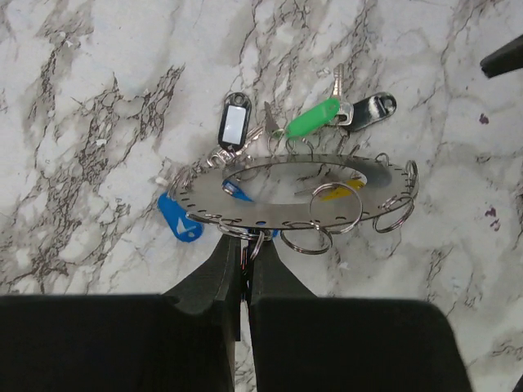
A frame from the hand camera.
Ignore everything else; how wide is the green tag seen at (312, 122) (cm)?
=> Approximately 1.7 cm.
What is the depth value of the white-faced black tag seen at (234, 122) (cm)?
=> The depth is 26.3 cm.
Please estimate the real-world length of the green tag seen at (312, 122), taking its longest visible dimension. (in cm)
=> Estimated 4.7 cm.
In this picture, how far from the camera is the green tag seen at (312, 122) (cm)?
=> It's about 24.7 cm away.
